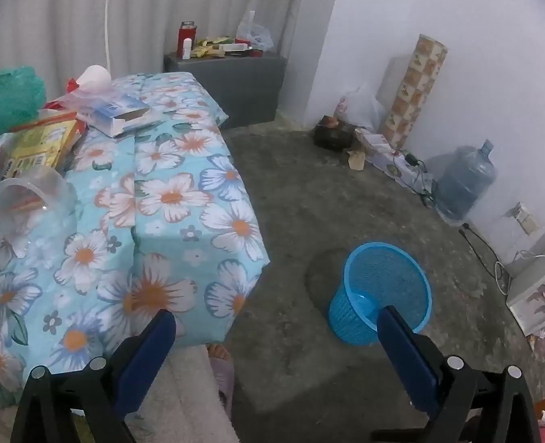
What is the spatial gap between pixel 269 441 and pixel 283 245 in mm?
606

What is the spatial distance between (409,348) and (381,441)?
71.5 centimetres

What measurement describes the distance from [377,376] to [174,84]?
920 mm

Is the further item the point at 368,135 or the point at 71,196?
the point at 368,135

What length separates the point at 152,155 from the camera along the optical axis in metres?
0.271

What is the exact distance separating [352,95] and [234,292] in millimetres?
1492

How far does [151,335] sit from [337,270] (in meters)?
0.780

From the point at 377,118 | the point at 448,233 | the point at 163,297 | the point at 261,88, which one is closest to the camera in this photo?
the point at 163,297

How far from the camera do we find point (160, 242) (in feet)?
0.639

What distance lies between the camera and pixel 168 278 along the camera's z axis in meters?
0.175

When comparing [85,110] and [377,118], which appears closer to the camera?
[85,110]

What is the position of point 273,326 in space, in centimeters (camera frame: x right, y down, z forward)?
(0.2, 29.0, 65.5)

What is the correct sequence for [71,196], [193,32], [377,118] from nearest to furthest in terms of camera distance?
1. [71,196]
2. [193,32]
3. [377,118]

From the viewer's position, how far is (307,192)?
103.9 cm

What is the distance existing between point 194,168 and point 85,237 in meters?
0.137

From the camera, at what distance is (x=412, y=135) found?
1336 millimetres

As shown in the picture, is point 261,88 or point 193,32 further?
point 261,88

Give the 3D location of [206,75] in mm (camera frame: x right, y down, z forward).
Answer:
(-298, -669, 974)

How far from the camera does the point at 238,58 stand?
3.270ft

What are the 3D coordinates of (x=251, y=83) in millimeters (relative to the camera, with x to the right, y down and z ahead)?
(-104, -705, 1139)

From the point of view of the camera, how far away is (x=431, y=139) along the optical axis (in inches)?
48.49

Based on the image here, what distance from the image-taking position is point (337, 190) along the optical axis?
1.080 meters

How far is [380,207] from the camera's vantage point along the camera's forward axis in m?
1.062
